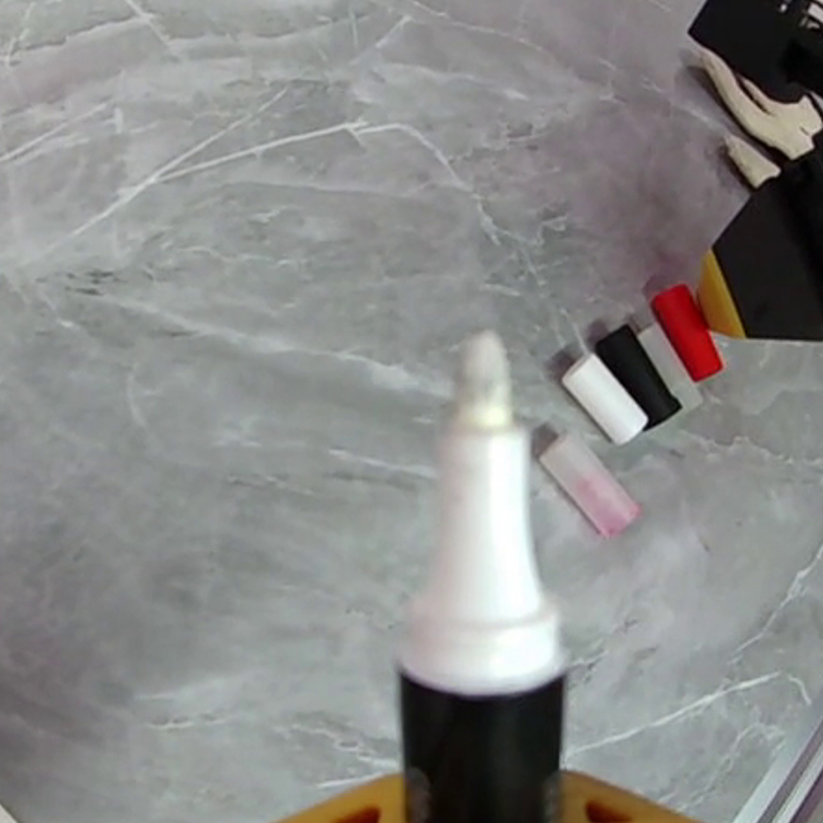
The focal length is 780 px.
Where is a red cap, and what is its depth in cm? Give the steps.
Position in the image: (675, 307)
Endpoints: (667, 290), (710, 376)
Apparent size = √((710 - 667)² + (376 - 290)²) = 96 px
Actual size ≈ 3.9 cm
Distance from the camera = focal length × actual size / apparent size = 780 × 3.9 / 96 = 31.7 cm
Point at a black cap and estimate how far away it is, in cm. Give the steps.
Position in the image: (623, 353)
Endpoints: (609, 333), (665, 421)
Apparent size = √((665 - 609)² + (421 - 333)²) = 104 px
Actual size ≈ 3.8 cm
Distance from the camera = focal length × actual size / apparent size = 780 × 3.8 / 104 = 28.5 cm
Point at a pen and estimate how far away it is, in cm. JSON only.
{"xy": [483, 653], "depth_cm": 5.8}
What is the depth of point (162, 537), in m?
0.19
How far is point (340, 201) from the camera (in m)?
0.26
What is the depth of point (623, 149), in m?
0.34
